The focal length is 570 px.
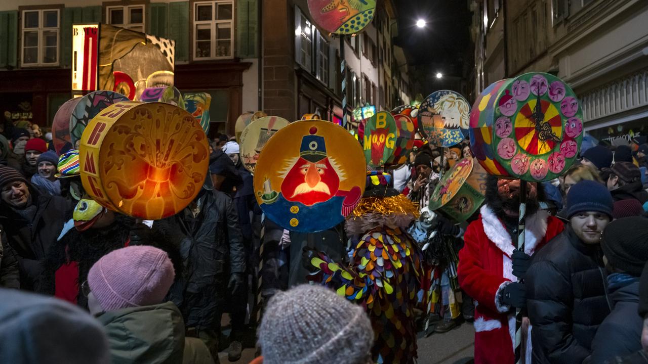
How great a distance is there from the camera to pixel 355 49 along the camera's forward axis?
28750 millimetres

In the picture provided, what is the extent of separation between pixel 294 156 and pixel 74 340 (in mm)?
2921

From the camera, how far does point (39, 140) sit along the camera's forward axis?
809cm

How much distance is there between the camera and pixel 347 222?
3.66m

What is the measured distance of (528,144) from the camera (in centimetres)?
354

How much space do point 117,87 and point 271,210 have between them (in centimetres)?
404

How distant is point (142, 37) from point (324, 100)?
16334 millimetres

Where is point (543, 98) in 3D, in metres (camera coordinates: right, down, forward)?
(1.37, -0.52, 3.56)

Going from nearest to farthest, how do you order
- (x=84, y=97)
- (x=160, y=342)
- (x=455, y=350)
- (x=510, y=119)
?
1. (x=160, y=342)
2. (x=510, y=119)
3. (x=84, y=97)
4. (x=455, y=350)

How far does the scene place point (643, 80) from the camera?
10859mm

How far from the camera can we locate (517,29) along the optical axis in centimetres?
2092

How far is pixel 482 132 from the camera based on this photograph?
354cm

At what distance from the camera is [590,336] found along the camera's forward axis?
112 inches

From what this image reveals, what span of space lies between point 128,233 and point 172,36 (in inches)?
604

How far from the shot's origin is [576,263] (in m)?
2.95

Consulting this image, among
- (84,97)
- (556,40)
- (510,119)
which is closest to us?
(510,119)

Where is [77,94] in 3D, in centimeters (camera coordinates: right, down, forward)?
(-342, -122, 791)

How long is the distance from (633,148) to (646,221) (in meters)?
6.55

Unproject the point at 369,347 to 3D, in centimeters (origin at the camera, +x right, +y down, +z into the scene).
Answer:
(10, 37, 129)

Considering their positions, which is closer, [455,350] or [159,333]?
[159,333]

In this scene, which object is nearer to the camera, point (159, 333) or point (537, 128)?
point (159, 333)

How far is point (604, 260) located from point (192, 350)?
7.79 feet

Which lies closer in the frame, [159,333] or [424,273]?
[159,333]
